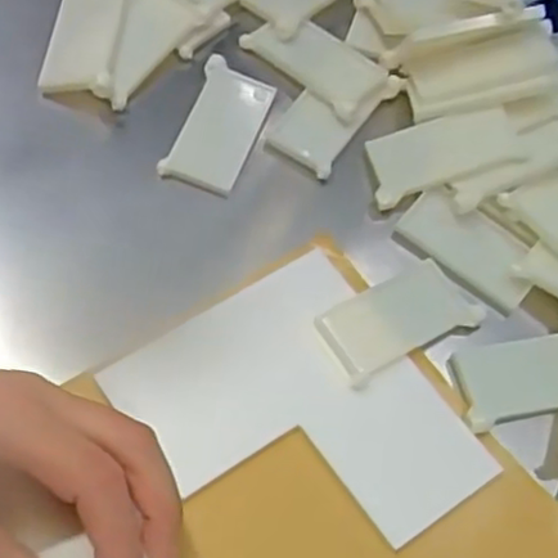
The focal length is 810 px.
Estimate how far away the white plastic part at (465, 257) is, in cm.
40.1
